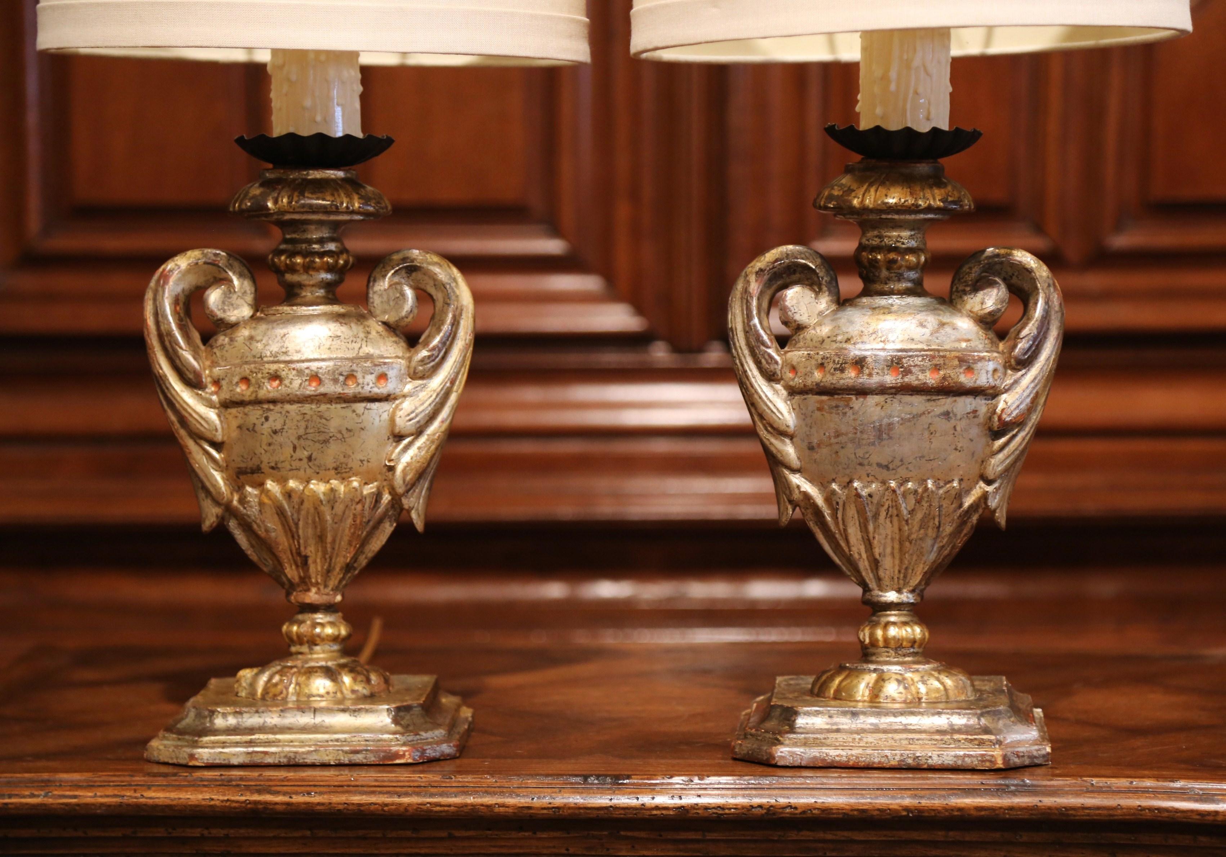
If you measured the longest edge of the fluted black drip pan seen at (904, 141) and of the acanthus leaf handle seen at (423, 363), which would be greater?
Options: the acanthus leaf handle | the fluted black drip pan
the acanthus leaf handle

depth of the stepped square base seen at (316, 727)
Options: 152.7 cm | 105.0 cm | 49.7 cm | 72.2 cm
105.0 cm

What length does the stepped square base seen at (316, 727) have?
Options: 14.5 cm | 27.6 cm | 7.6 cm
14.5 cm

